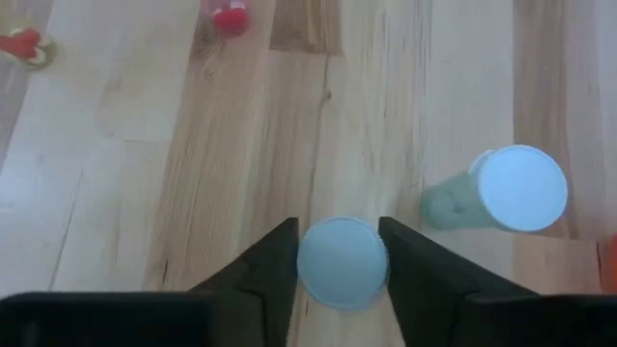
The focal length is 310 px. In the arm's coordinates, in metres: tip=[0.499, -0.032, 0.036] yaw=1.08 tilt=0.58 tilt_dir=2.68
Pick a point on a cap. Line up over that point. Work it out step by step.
Cap: pixel (341, 253)
Going straight down, the gripper lands at: (339, 227)
Gap right in the image: about -0.001 m
Gap up in the image: about -0.009 m
Image right, in the arm's axes = (cos(yaw), sin(yaw)) = (cos(1.08), sin(1.08)) = (0.471, 0.882)
Image up, in the arm's axes = (-sin(yaw), cos(yaw)) = (-0.882, 0.471)
Move = gap right * image right + gap up * image up = -0.001 * (0.471, 0.882) + (-0.009) * (-0.882, 0.471) = (0.007, -0.005) m
Target = tip + move = (0.499, -0.032) + (0.007, -0.005) = (0.506, -0.037) m
Length of the move = sqrt(0.007^2 + (-0.005)^2) = 0.009 m
Lined up already (within 0.02 m)? 0.009 < 0.02, so yes
